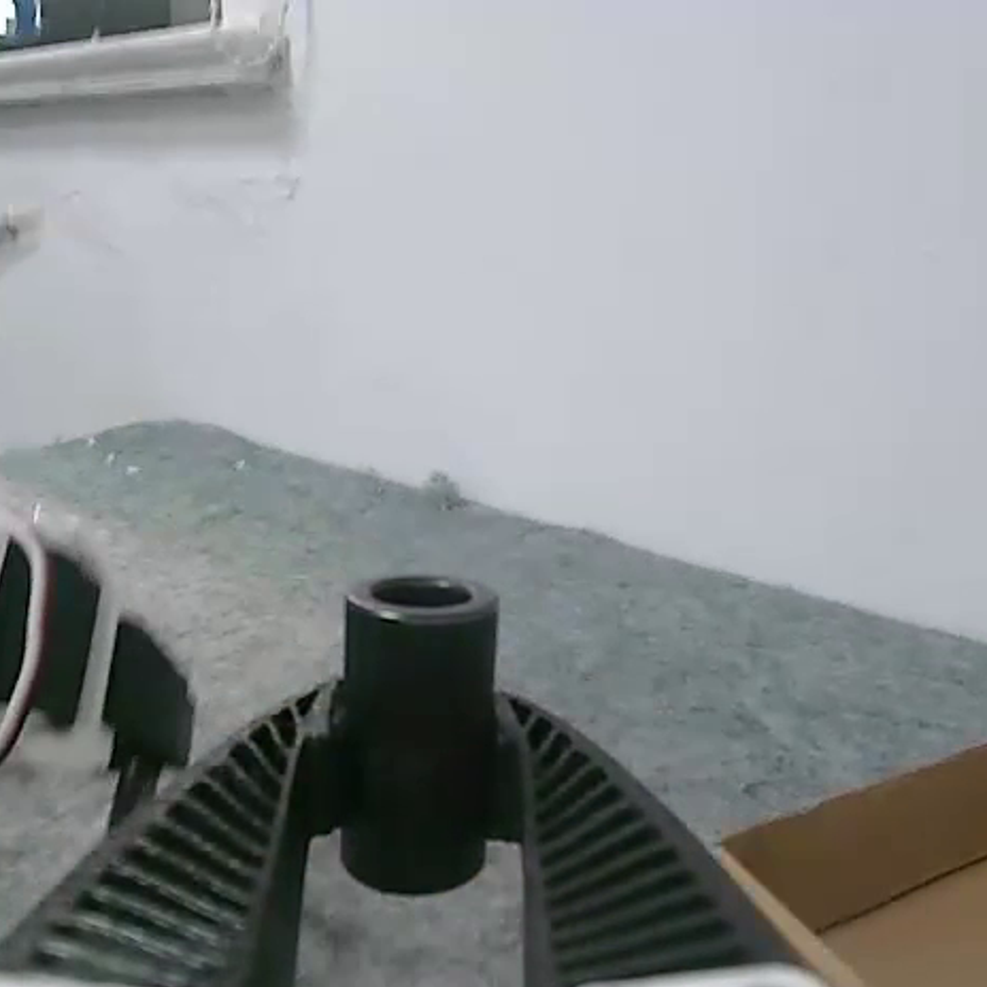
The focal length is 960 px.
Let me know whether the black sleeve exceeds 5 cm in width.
No

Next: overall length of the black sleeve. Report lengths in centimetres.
4.0 cm

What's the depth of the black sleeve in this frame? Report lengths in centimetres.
11.4 cm

